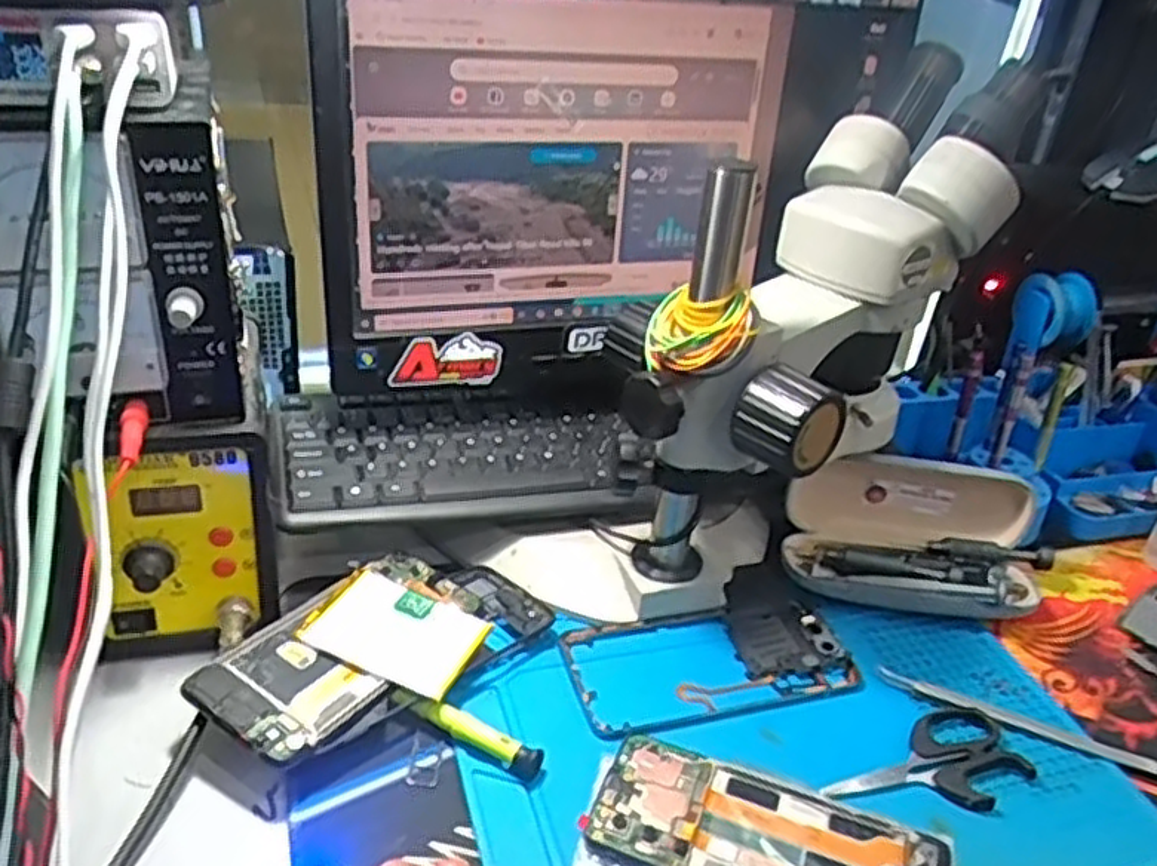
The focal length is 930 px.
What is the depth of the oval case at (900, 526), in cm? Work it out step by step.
Edges: (789, 521), (1051, 554)
Physical span across the line of sight ~ 17.1 cm
Span in the image = sqrt((1051 - 789)**2 + (554 - 521)**2) = 264 px
Distance from the camera = focal length * physical span / span in the image = 930 * 17.1 / 264 = 60.2 cm
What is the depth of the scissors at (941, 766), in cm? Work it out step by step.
Edges: (821, 792), (1036, 770)
Physical span across the line of sight ~ 11.2 cm
Span in the image = sqrt((1036 - 821)**2 + (792 - 770)**2) = 216 px
Distance from the camera = focal length * physical span / span in the image = 930 * 11.2 / 216 = 48.2 cm
